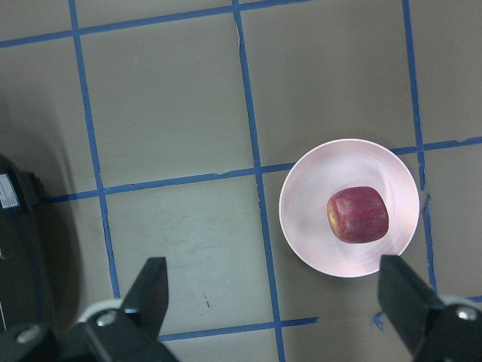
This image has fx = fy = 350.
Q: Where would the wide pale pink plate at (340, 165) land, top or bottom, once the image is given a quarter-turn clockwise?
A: Bottom
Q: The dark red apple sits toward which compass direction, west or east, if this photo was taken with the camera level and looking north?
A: East
